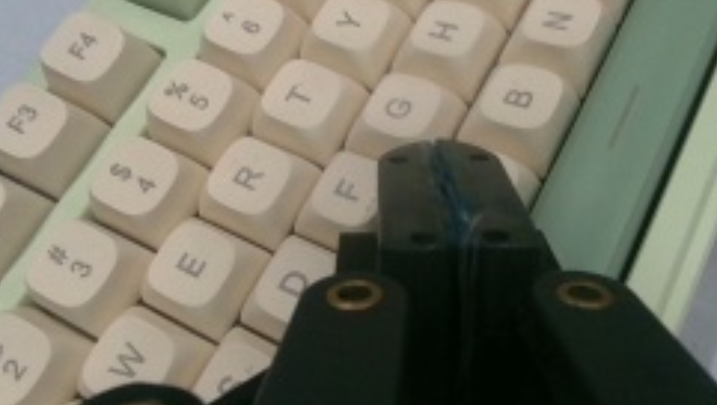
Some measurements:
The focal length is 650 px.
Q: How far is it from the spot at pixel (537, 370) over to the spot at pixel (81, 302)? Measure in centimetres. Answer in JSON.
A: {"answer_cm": 7.7}
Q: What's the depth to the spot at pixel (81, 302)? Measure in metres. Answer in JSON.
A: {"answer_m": 0.111}
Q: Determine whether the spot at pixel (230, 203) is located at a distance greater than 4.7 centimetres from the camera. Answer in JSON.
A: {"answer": true}
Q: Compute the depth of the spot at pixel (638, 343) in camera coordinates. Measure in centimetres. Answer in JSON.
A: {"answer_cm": 6.7}
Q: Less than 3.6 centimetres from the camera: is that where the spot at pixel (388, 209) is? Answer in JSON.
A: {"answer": false}
